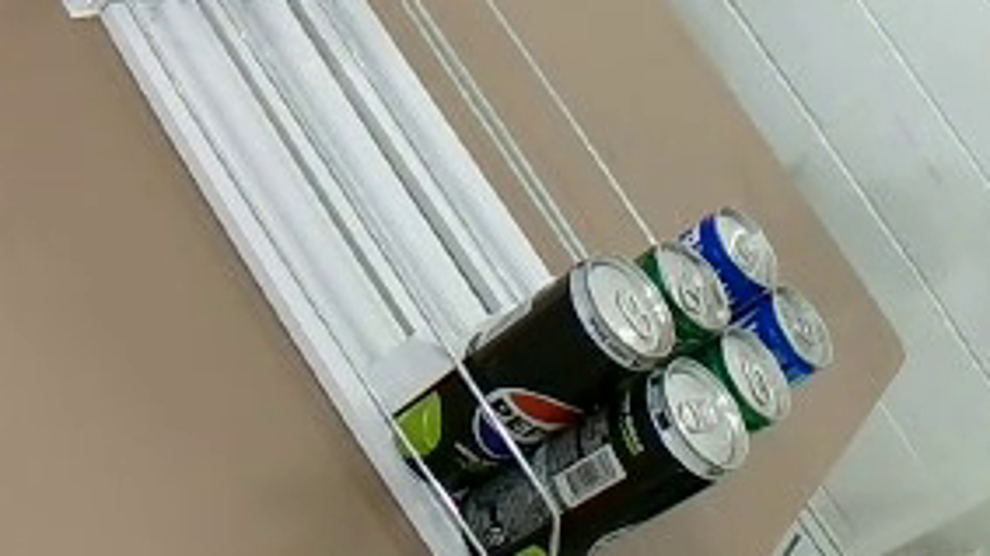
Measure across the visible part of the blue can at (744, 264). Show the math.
Actual span ≈ 5.0 cm
Edges: (708, 217), (766, 292)
Span in pixels = √((766 − 708)² + (292 − 217)²) = 95 px
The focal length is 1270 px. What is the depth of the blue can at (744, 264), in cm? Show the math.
Depth = focal length × actual span / span in pixels = 1270 × 5.0 / 95 = 66.8 cm
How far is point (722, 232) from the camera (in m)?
0.668
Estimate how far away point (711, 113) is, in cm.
113.8
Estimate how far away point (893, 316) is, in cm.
218.9
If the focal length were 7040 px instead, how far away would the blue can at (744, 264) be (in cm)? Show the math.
Depth = focal length × actual span / span in pixels = 7040 × 5.0 / 95 = 370.5 cm
